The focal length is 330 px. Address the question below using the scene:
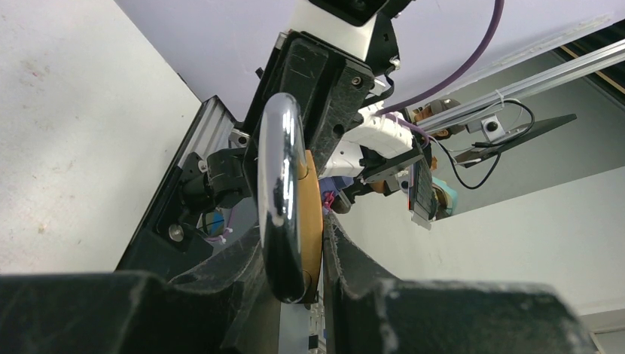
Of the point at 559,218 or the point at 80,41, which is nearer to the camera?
the point at 80,41

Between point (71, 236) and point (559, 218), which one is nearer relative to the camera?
point (71, 236)

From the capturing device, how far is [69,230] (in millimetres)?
389

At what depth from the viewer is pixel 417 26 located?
74.4cm

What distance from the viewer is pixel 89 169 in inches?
17.34

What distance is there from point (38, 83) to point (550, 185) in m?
3.108

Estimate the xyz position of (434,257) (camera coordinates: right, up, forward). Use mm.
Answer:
(947, -626, 2504)

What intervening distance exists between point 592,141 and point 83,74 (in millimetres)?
3415

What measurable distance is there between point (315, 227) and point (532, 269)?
258.2 cm

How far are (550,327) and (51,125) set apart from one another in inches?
20.85

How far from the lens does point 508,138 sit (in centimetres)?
66.6

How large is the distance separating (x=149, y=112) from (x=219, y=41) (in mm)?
228

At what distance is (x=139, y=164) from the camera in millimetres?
520

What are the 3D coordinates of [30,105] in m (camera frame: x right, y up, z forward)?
(-0.349, 0.089, 0.400)

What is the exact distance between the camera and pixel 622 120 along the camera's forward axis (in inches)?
104.13

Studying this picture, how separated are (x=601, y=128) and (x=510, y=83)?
2.737m

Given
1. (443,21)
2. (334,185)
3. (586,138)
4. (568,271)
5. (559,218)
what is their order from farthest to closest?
(586,138)
(559,218)
(568,271)
(334,185)
(443,21)

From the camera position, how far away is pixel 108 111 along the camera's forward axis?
0.500 m

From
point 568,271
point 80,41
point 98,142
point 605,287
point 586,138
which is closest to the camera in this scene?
point 98,142

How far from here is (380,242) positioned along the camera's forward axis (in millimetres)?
2820

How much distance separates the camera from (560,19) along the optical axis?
0.743 metres

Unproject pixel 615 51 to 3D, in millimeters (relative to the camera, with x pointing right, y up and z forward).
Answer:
(620, 257, 662)

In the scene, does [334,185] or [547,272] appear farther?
[547,272]
